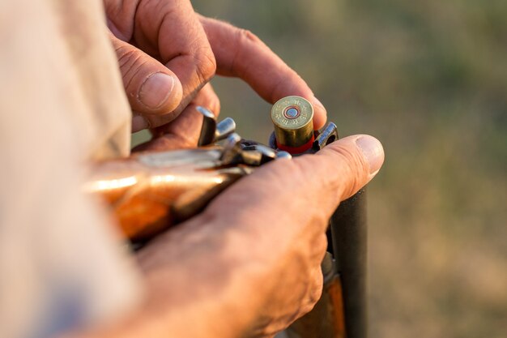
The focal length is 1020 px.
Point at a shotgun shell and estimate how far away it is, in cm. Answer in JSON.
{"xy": [293, 124], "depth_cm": 51.1}
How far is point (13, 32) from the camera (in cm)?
35.1
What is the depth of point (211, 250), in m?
0.412
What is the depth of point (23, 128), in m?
0.350
